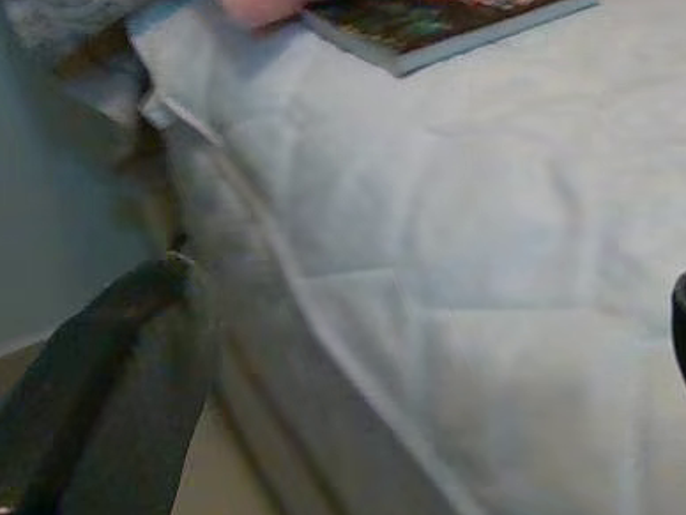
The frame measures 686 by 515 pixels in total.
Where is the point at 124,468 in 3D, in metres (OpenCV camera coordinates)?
(-0.021, 0.021, 0.073)

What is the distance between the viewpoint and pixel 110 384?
0.071 meters

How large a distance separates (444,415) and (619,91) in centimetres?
22.9

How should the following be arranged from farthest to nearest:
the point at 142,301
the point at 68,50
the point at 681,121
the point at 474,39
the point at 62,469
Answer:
the point at 68,50 > the point at 474,39 > the point at 681,121 > the point at 142,301 > the point at 62,469

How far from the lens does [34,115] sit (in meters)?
0.907

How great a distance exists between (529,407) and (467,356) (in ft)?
0.138

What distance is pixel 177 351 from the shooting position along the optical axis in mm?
88

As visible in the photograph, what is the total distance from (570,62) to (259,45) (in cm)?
24.8

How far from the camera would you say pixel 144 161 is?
2.704 ft

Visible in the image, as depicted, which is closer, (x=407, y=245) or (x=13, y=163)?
(x=407, y=245)

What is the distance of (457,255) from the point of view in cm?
34.8

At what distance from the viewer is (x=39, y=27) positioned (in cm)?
68.5

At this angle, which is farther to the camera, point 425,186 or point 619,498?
point 425,186

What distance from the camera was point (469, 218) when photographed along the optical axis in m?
0.353

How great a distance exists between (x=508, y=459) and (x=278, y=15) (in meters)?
0.399

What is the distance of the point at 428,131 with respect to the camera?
0.424m

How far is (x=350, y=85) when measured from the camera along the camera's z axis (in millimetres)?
491

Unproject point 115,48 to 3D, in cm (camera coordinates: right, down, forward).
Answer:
(-22.5, -20.8, 72.7)

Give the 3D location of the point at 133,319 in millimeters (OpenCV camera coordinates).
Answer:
(-22, 7, 80)

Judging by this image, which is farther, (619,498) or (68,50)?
(68,50)

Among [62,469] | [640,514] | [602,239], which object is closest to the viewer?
[62,469]
